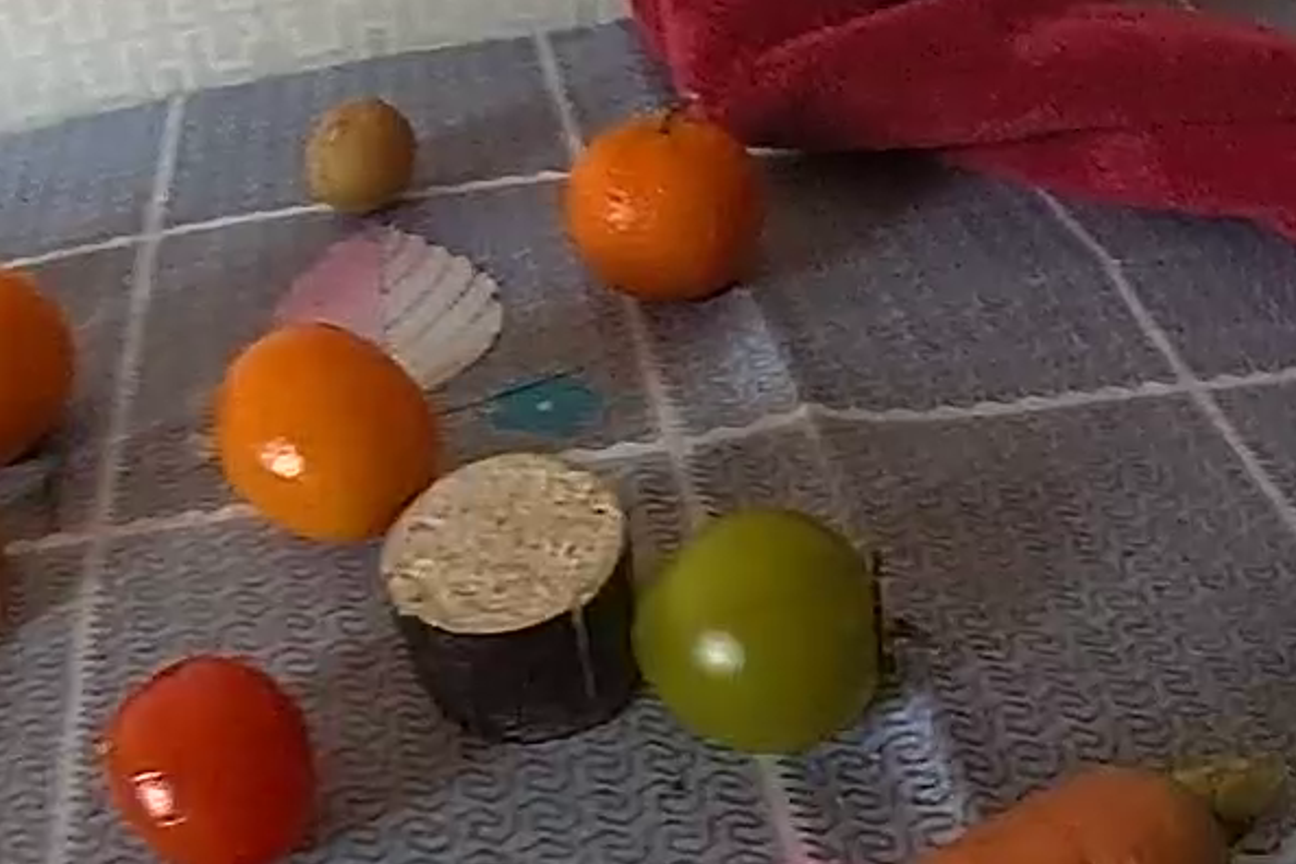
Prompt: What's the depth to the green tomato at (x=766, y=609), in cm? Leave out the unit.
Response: 17.2

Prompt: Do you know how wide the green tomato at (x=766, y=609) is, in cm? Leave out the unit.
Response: 3.2

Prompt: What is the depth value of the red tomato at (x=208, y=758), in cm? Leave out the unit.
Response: 16.3

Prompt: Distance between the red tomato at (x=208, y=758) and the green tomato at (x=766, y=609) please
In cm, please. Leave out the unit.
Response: 7.4

